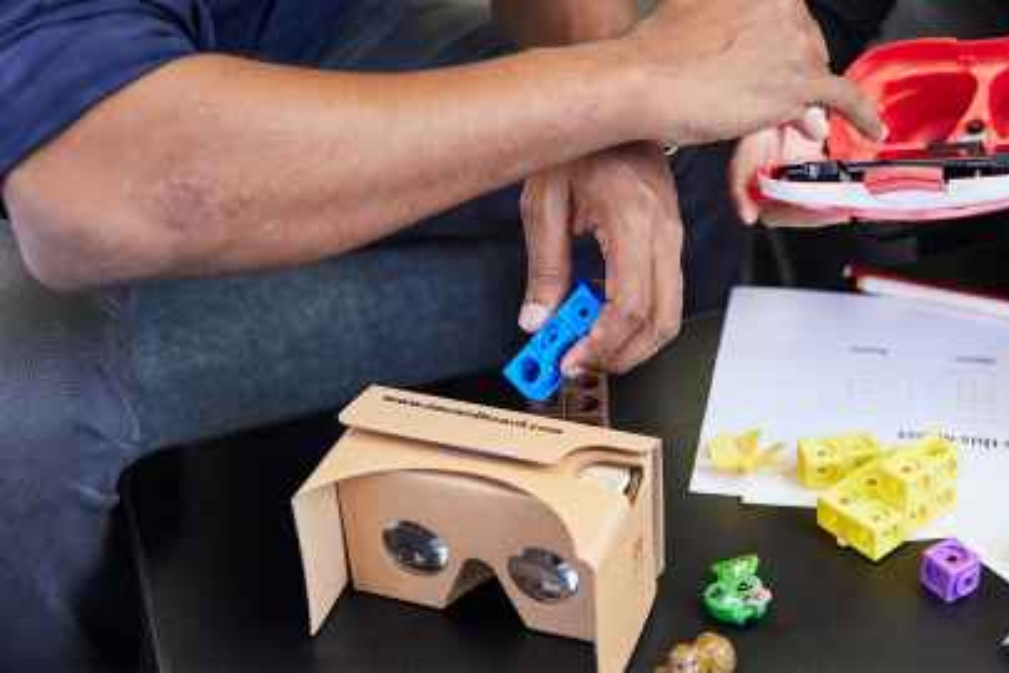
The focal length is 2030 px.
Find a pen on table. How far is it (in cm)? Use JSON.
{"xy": [987, 305], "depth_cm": 93.1}
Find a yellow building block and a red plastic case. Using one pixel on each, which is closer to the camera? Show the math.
Yellow building block: at (888, 494), depth ≈ 79.3 cm
Red plastic case: at (975, 113), depth ≈ 90.0 cm
Compare the depths: 79.3 < 90.0
Closer to the camera: yellow building block
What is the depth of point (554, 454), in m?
0.726
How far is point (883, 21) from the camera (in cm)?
111.0
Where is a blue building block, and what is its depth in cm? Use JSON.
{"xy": [554, 345], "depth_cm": 84.3}
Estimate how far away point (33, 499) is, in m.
0.852
